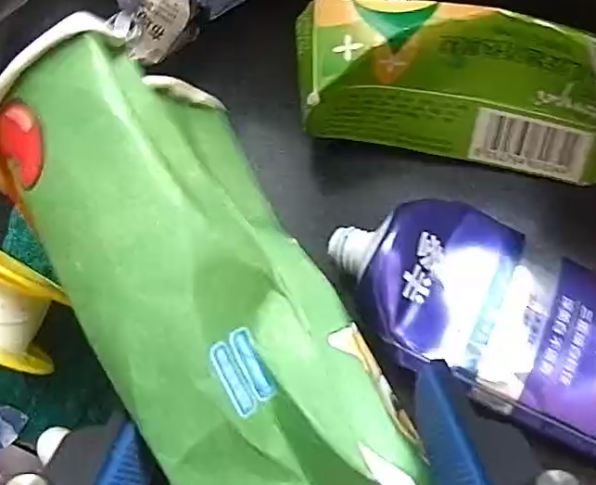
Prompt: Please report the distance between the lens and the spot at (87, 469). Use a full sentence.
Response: The range from the camera to the spot at (87, 469) is 8 cm.

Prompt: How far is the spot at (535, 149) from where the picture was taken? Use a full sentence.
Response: The spot at (535, 149) appears at a camera distance of 18 cm.

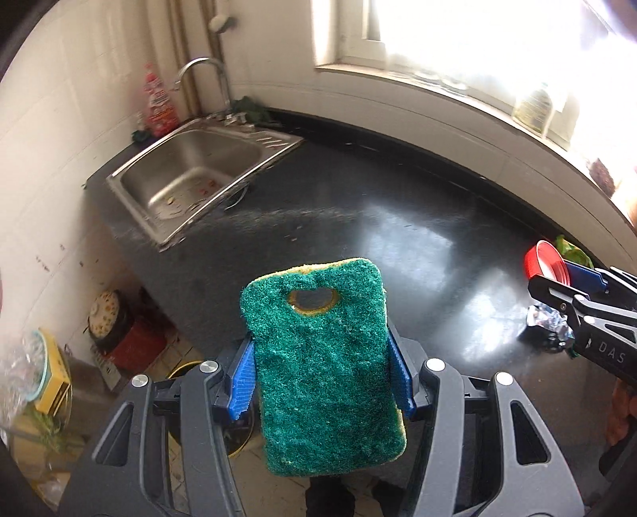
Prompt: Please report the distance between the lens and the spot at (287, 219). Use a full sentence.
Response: The range from the camera to the spot at (287, 219) is 37 cm.

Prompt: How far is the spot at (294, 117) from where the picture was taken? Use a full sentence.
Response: The spot at (294, 117) appears at a camera distance of 55 cm.

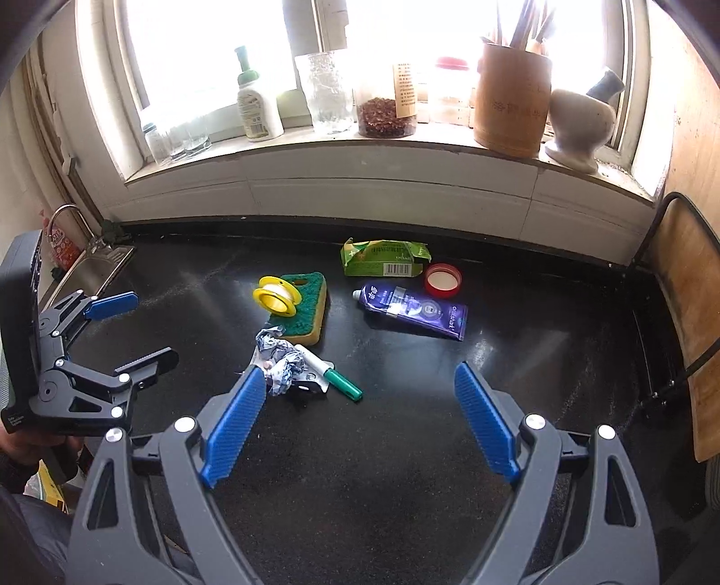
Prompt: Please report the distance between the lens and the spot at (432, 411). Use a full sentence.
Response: The range from the camera to the spot at (432, 411) is 27 cm.

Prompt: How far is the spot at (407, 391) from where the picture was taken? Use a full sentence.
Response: The spot at (407, 391) appears at a camera distance of 29 cm.

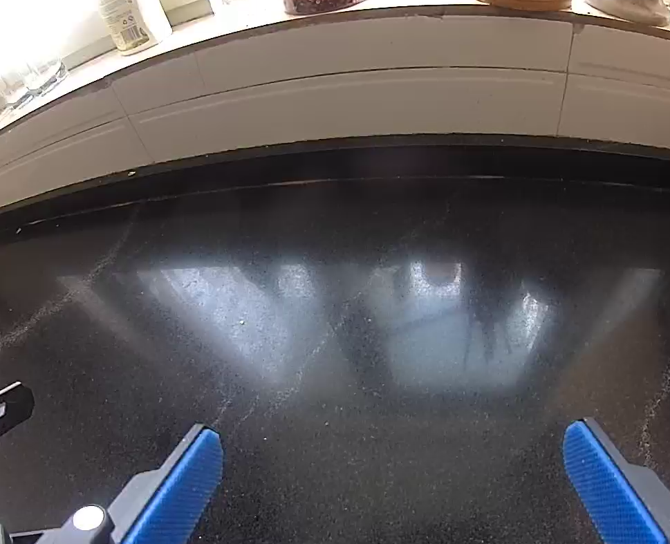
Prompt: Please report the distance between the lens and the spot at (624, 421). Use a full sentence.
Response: The range from the camera to the spot at (624, 421) is 23 cm.

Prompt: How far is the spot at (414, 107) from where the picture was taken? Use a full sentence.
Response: The spot at (414, 107) appears at a camera distance of 37 cm.

